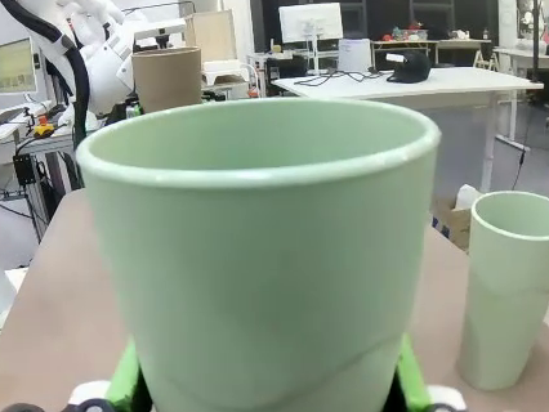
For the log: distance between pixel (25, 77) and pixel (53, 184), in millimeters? 962 mm
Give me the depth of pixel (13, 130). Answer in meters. 2.176 m
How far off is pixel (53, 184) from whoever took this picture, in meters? 2.492 m
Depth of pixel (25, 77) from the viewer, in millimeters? 2826 mm
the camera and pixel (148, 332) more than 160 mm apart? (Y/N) N
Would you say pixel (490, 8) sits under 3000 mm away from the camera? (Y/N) N
